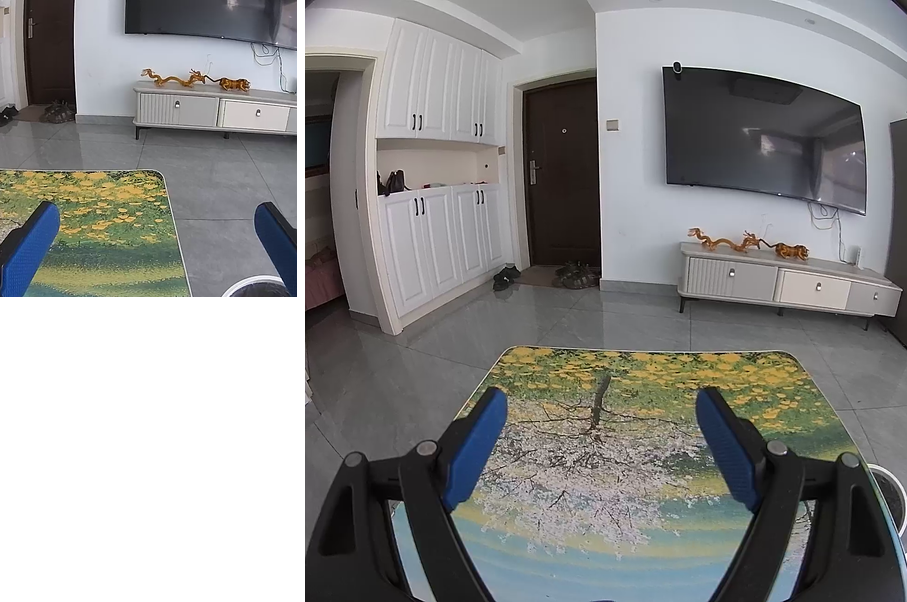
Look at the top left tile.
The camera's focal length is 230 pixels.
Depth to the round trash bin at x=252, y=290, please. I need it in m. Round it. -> 0.45 metres.
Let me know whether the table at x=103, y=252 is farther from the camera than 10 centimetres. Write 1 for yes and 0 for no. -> 1
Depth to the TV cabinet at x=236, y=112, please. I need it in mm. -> 1667 millimetres.
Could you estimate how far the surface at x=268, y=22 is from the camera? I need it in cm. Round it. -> 155 centimetres.
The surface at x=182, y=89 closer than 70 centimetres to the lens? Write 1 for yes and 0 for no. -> 0
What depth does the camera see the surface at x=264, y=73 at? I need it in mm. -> 1777 millimetres.
